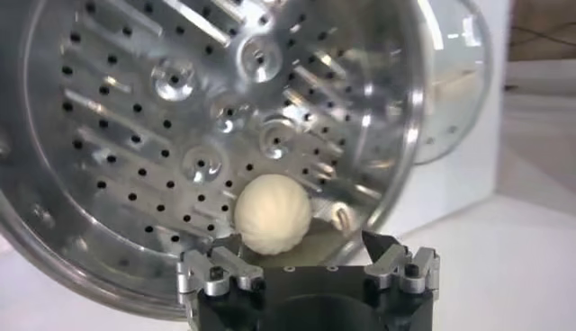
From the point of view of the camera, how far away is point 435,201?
1.972ft

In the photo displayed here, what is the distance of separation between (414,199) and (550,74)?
103.9 cm

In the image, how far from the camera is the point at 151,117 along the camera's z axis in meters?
0.24

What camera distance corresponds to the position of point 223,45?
0.787 feet

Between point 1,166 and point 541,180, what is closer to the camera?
point 1,166

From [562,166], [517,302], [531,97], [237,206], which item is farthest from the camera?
[531,97]

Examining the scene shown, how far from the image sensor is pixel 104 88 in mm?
219

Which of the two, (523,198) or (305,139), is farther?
(523,198)

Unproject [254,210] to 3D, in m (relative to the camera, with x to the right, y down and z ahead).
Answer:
(-0.032, 0.035, 0.260)

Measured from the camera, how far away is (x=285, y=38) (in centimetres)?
25.7

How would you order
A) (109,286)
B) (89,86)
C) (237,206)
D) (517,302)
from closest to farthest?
(109,286) < (89,86) < (237,206) < (517,302)

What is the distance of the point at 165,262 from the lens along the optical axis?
10.41 inches

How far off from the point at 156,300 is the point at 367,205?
187 mm

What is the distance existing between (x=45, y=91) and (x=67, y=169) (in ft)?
0.19

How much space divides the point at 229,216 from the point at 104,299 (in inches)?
4.84

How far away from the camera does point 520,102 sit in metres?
1.25

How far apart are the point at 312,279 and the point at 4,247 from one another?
15.64 inches

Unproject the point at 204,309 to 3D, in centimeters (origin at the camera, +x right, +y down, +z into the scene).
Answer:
(-3.9, 6.4, 13.6)

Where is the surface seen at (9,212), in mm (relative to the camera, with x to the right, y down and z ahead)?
(-151, 22, 157)

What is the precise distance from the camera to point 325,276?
15.2 cm

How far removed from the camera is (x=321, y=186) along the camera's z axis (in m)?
0.31

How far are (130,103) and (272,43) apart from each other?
0.412 feet
